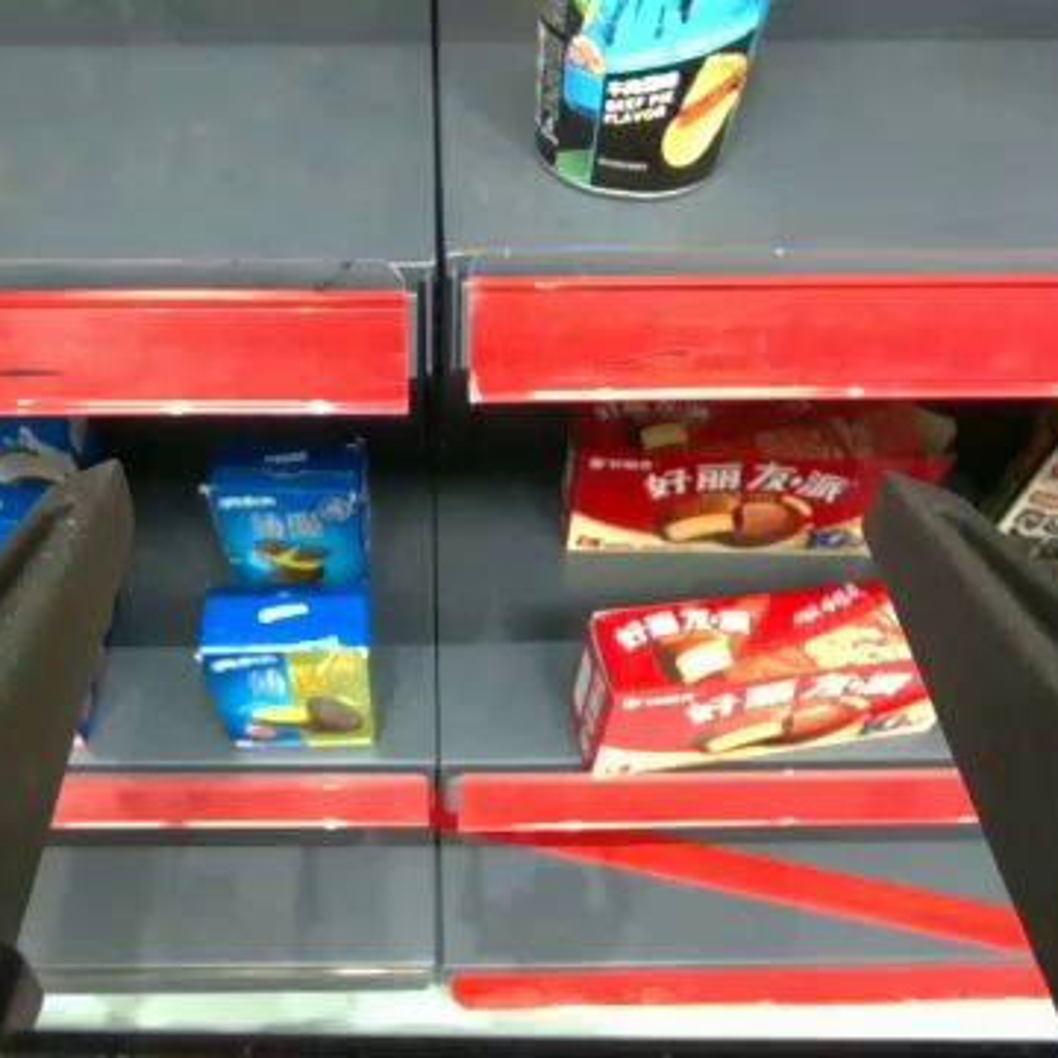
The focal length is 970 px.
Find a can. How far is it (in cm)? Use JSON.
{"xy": [656, 86], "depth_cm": 31.7}
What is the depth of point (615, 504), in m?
0.67
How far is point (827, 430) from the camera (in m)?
0.65
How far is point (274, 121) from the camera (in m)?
0.37
